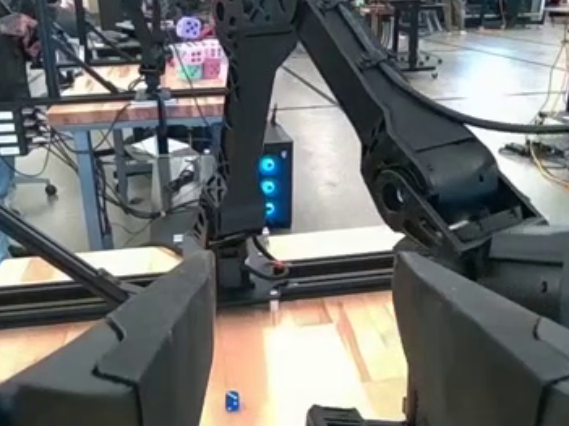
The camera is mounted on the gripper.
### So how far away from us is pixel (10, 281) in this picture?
74 centimeters

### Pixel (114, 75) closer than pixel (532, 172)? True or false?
true

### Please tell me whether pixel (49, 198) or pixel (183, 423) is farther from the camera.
pixel (49, 198)

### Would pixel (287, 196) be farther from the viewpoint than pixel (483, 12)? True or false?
false

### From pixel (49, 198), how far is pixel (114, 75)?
119 centimeters

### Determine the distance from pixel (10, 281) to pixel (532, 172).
346 centimeters

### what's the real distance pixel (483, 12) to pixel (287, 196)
403 centimeters

